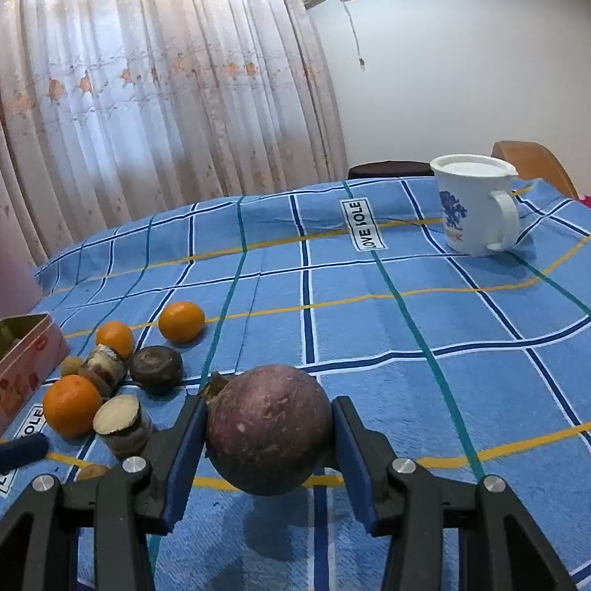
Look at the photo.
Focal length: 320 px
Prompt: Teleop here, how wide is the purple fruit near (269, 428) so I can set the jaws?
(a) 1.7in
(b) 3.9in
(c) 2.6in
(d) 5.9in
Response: (a) 1.7in

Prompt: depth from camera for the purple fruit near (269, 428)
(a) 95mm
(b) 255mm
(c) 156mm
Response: (a) 95mm

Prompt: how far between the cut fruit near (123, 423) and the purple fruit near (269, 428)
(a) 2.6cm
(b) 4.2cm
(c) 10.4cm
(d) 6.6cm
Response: (c) 10.4cm

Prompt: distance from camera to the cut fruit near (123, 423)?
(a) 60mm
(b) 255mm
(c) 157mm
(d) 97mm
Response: (c) 157mm

